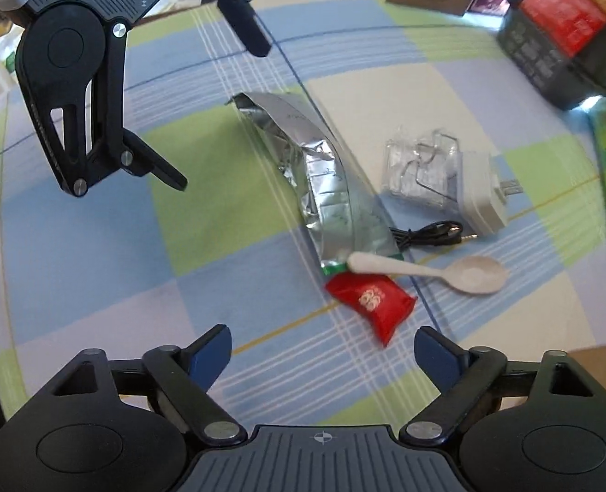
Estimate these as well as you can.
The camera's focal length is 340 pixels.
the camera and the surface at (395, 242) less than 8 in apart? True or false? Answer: false
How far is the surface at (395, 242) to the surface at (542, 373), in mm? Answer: 206 mm
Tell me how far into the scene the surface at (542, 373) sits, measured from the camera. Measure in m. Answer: 0.067 m
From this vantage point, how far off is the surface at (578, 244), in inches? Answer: 11.9 in
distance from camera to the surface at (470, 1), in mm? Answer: 379 mm
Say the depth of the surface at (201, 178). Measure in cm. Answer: 28.5 cm
